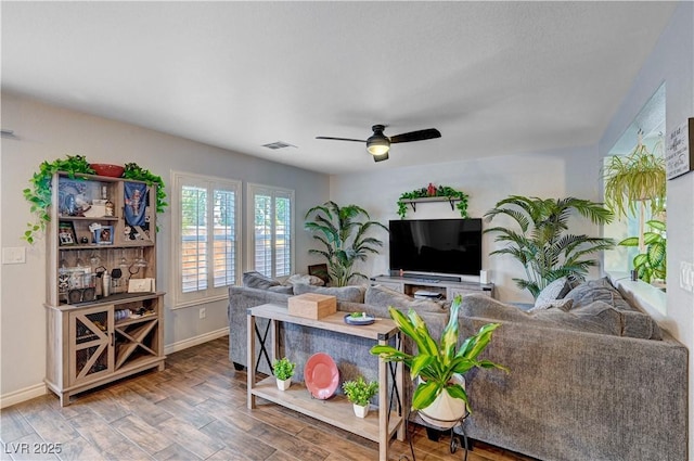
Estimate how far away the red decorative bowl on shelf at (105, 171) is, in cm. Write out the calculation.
Opposite edges: (90, 167), (124, 170)
Real size ≈ 31.8 cm
Apparent size = √((124 − 90)² + (170 − 167)²) = 34 px
Focal length ≈ 320 px
Depth = focal length × real size / apparent size = 320 × 31.8 / 34 = 299.3 cm
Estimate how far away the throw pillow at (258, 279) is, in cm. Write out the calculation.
Opposite edges: (242, 278), (280, 283)
Real size ≈ 38.2 cm
Apparent size = √((280 − 242)² + (283 − 278)²) = 38 px
Depth = focal length × real size / apparent size = 320 × 38.2 / 38 = 321.7 cm
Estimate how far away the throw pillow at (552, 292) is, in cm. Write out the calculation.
Opposite edges: (533, 306), (570, 282)
Real size ≈ 41.5 cm
Apparent size = √((570 − 533)² + (306 − 282)²) = 44 px
Depth = focal length × real size / apparent size = 320 × 41.5 / 44 = 301.8 cm
